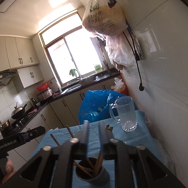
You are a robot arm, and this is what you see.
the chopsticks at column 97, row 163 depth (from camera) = 7.1 inches.
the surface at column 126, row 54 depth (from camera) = 19.6 inches.
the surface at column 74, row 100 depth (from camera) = 60.8 inches.
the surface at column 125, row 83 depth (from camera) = 46.7 inches.
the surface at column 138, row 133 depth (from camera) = 13.0 inches.
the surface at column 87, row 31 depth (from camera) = 17.2 inches.
